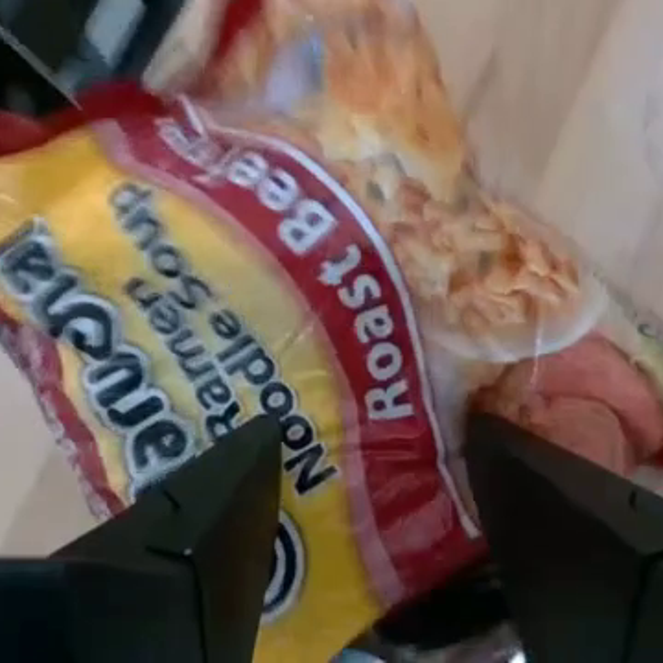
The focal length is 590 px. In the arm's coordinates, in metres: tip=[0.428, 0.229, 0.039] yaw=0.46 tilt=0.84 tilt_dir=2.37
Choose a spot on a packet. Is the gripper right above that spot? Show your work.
Packet: pixel (258, 315)
Where the gripper would land: (373, 433)
Error right in the picture ≈ -0.015 m
Error up in the picture ≈ 0.017 m
Picture right, in the arm's axes = (cos(yaw), sin(yaw)) = (cos(0.46), sin(0.46)) = (0.896, 0.444)
Picture up, in the arm's axes = (-sin(yaw), cos(yaw)) = (-0.444, 0.896)
Move = error right × picture right + error up × picture up = -0.015 × (0.896, 0.444) + 0.017 × (-0.444, 0.896) = (-0.021, 0.009) m
Goal = tip + move = (0.428, 0.229) + (-0.021, 0.009) = (0.407, 0.238) m
Length of the move = √((-0.021)² + 0.009²) = 0.023 m
Lined up (within 0.02 m)? 0.023 ≥ 0.02, so no
